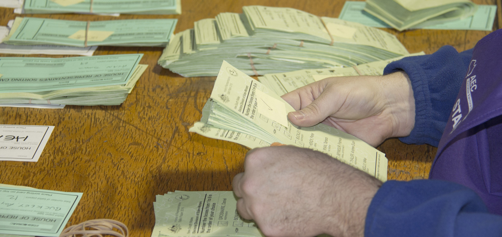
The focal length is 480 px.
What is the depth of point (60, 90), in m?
0.527
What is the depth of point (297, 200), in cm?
37.7
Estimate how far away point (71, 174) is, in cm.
44.9
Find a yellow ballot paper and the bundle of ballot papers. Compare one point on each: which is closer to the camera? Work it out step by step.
Yellow ballot paper: at (269, 129), depth ~ 44.2 cm
Bundle of ballot papers: at (274, 44), depth ~ 60.0 cm
Compare the depths: 44.2 < 60.0
Closer: yellow ballot paper
